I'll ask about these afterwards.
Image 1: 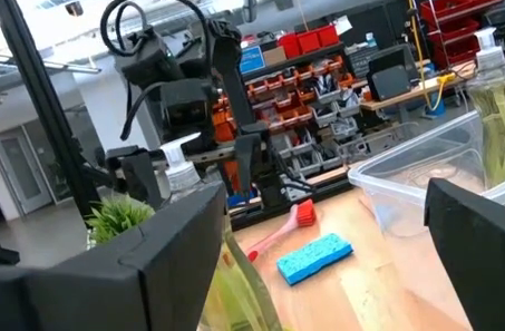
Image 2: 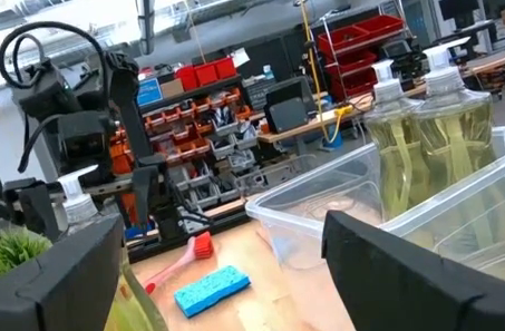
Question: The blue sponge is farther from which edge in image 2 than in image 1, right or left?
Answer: Right

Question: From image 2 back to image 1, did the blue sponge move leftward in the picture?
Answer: No

